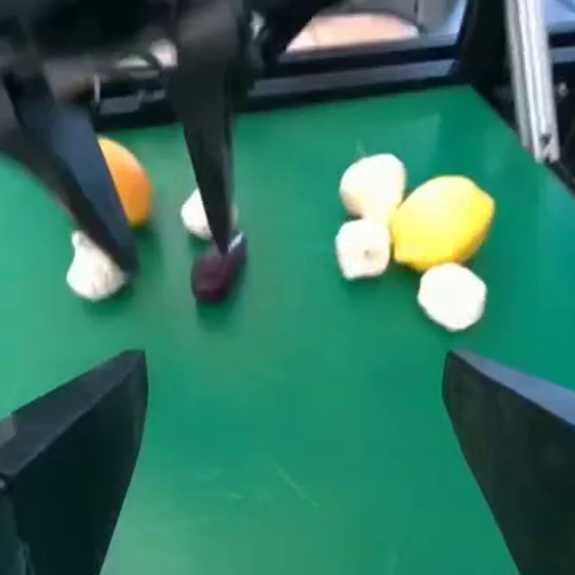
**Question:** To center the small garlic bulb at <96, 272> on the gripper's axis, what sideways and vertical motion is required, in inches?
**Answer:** 3.9 inches left / 1.3 inches down.

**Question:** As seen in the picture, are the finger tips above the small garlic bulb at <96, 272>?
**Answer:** No.

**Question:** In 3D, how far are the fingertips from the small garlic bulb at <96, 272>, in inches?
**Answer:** About 8.2 inches.

